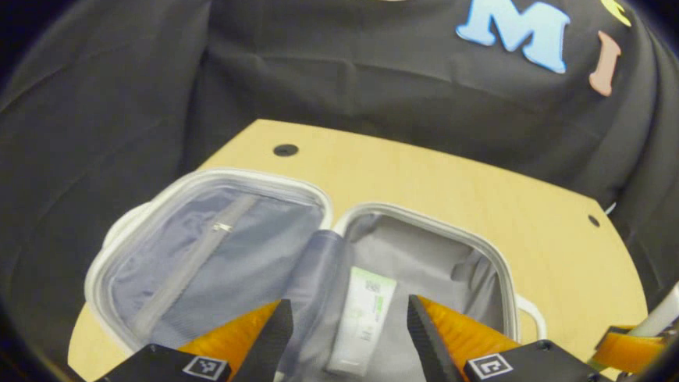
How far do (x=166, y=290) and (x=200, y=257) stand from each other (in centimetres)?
7.2

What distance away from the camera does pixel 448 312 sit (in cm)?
11.4

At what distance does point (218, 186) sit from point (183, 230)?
10.6 centimetres

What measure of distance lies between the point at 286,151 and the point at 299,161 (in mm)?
62

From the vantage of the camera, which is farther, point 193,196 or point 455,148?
point 455,148

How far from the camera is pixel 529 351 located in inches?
2.12

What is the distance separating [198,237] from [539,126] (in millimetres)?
981

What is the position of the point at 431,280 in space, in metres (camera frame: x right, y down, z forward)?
(0.123, 0.137, 0.300)

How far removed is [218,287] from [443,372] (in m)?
0.275

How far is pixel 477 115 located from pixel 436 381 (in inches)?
33.46

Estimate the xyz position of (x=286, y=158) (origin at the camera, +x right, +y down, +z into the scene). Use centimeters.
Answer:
(-12.4, -8.6, 57.5)

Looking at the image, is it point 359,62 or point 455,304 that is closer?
point 455,304

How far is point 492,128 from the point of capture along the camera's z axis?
70.6 centimetres

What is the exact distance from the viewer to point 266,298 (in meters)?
0.254

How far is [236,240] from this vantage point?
0.311 m

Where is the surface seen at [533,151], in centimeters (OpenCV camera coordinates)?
(67.5, -16.5, 67.3)

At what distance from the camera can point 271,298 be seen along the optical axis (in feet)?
0.838

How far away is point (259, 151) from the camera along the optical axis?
0.588 m

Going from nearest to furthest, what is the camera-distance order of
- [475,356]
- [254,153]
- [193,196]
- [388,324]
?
[475,356] < [388,324] < [193,196] < [254,153]

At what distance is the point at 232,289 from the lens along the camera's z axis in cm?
25.9

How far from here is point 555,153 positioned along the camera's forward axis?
62.7 cm

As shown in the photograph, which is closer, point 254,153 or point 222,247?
point 222,247

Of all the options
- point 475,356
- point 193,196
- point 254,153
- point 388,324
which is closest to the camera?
point 475,356
